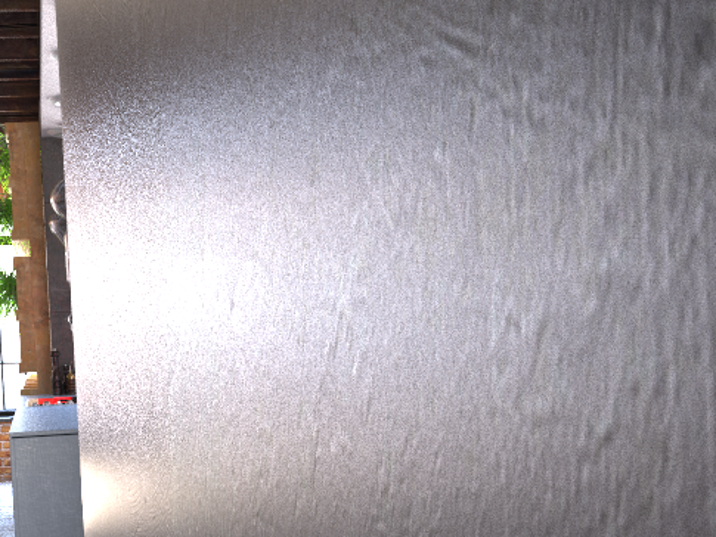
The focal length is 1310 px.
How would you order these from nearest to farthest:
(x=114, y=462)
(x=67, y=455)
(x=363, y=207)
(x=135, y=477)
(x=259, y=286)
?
(x=363, y=207)
(x=259, y=286)
(x=135, y=477)
(x=114, y=462)
(x=67, y=455)

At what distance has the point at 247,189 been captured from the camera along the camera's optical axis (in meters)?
0.46

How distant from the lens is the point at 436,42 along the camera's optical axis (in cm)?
25

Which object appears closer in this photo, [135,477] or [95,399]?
[135,477]

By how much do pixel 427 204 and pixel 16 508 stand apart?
4.99m

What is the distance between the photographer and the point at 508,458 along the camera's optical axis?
214 millimetres

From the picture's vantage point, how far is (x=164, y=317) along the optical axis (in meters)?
0.78

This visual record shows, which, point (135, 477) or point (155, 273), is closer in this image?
point (155, 273)

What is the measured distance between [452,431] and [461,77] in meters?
0.06

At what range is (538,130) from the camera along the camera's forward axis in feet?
0.65

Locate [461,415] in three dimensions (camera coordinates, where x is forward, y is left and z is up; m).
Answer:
(0.24, -0.02, -0.03)

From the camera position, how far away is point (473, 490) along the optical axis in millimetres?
233

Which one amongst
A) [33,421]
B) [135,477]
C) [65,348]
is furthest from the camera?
[65,348]

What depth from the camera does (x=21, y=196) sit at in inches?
317

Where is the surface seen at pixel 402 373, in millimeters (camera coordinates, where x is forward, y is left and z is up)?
(275, -9, -22)

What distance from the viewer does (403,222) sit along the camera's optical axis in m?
0.27

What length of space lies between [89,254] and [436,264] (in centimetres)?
164

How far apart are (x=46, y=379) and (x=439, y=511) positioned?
8.04 metres

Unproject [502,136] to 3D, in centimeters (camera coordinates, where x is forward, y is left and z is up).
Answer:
(21, -2, 2)

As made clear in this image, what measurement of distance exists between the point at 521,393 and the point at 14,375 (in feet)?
160

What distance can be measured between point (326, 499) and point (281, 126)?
11 centimetres

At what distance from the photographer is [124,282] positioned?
3.69 ft

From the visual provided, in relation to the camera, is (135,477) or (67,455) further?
(67,455)
